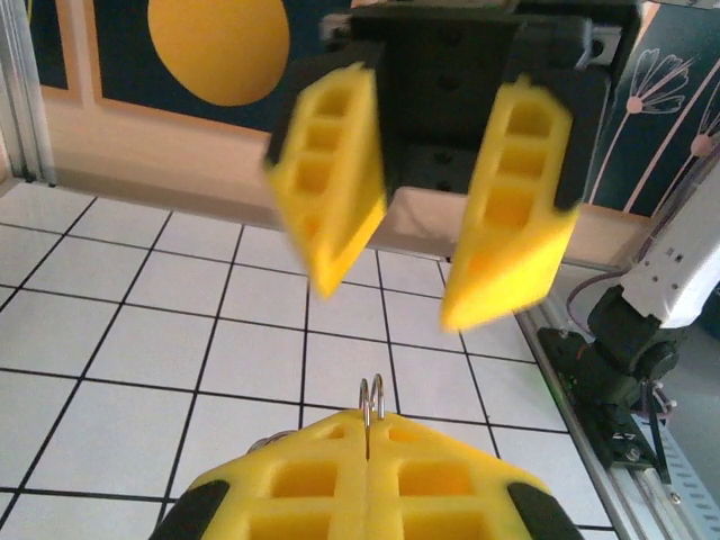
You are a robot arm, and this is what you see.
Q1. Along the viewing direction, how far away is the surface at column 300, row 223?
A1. 11.7 cm

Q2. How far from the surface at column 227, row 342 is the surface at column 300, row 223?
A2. 38.5 cm

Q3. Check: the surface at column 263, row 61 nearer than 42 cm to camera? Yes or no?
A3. No

